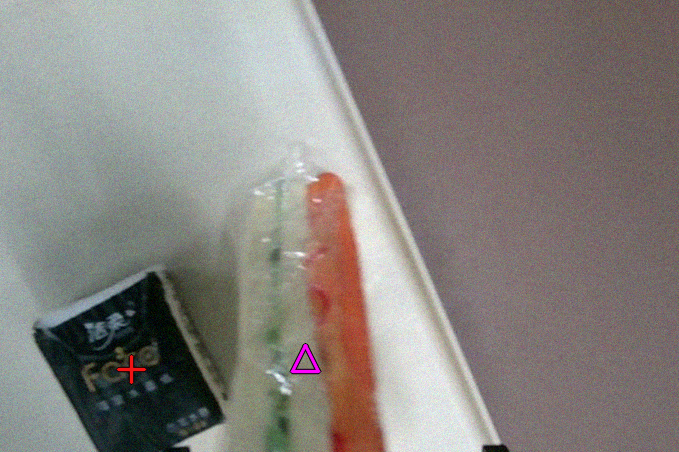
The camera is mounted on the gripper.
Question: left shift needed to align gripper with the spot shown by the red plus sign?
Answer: Yes

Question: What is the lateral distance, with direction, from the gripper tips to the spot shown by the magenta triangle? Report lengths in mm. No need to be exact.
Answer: 17 mm left

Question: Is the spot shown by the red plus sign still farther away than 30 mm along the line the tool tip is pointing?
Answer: Yes

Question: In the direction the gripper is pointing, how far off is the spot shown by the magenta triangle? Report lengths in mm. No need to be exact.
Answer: 40 mm

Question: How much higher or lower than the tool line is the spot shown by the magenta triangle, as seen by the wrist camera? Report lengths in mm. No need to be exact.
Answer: 18 mm up

